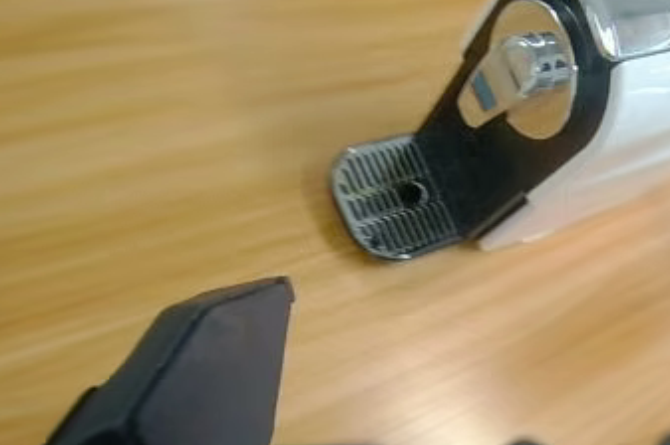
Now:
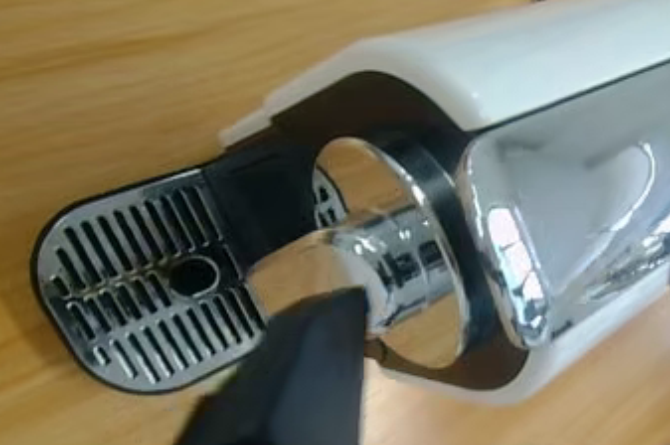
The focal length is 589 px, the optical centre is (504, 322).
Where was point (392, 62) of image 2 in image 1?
out of view
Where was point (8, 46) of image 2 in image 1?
[317, 78]
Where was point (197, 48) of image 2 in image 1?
[409, 82]
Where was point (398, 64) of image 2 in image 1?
out of view
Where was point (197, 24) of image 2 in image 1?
[409, 70]
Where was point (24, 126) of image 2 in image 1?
[323, 118]
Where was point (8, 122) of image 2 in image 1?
[316, 115]
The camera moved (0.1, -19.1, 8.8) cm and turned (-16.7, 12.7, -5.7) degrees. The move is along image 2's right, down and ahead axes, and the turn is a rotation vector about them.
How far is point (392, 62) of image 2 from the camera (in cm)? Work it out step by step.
Match in image 1: out of view, so can't triangulate
Depth by eye ≈ 13.2 cm
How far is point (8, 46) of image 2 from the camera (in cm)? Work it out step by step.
Match in image 1: (317, 78)
Lens distortion: too large to triangulate
Depth by eye ≈ 22.6 cm
